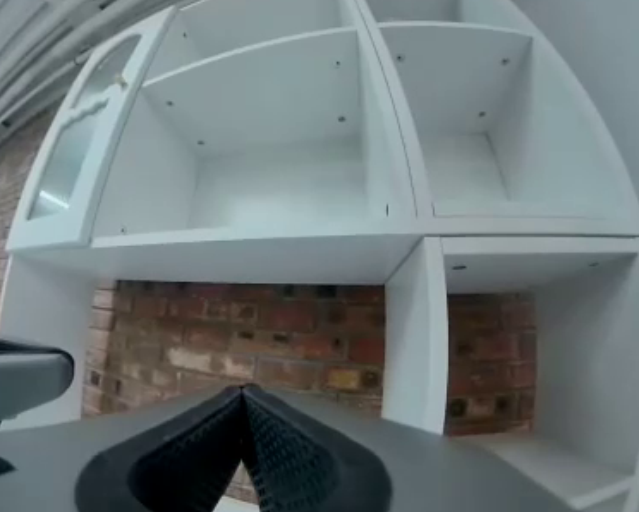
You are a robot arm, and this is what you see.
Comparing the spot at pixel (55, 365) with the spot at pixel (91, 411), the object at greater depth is the spot at pixel (91, 411).
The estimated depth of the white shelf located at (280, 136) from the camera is 514 mm.
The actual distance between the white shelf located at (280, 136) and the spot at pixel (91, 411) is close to 904 mm.
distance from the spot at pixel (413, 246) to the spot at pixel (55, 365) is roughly 290 mm
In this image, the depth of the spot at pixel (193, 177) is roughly 540 mm.
